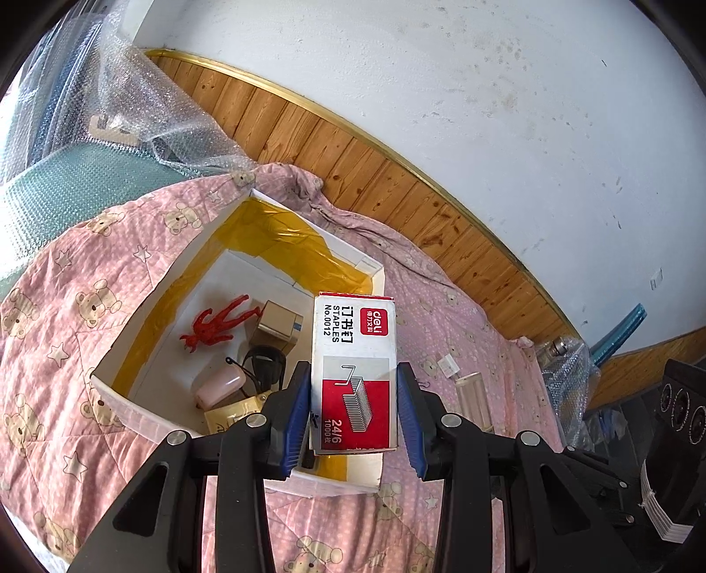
How far from the camera would you say pixel [170, 238] is? 324mm
How much more distant from the viewpoint is pixel [418, 526] than pixel [140, 325]? 97mm
Can you tell how far pixel [432, 296] is from the camera? 697mm
Depth of pixel [268, 367] from the viewer? 292mm
